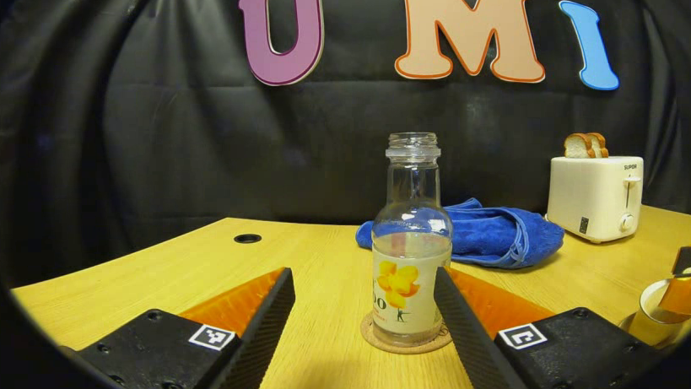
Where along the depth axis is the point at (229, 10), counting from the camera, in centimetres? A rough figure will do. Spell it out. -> forty-six centimetres
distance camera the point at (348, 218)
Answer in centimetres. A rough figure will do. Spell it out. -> fifty-six centimetres
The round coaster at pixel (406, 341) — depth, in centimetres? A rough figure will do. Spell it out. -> eighteen centimetres
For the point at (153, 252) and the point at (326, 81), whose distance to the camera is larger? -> the point at (326, 81)
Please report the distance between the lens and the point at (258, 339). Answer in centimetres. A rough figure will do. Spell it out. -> nine centimetres
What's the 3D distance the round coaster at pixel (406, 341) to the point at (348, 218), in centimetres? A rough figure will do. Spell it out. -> thirty-nine centimetres
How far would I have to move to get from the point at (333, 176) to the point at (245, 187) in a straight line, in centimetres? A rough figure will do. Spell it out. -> twenty centimetres
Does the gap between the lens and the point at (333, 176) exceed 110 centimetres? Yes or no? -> no
